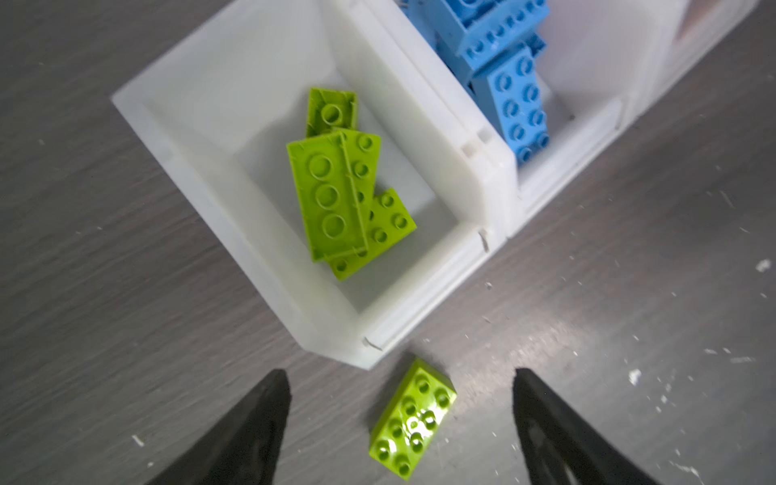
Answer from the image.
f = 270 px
### Operator check: the green brick near x=424, y=398 left or right of TCP?
(A) left (B) right
B

### In the gripper's own coordinates, how far up or down is the studs-up brick near x=389, y=226 from its approach axis?
up 8 millimeters

### Vertical offset of the green brick near x=424, y=398 w.r.t. gripper axis, tool frame.
(A) up 88 millimeters (B) down 88 millimeters
B

### The studs-up brick near x=389, y=226 sideways from the fingers: how far?
left 3 millimeters

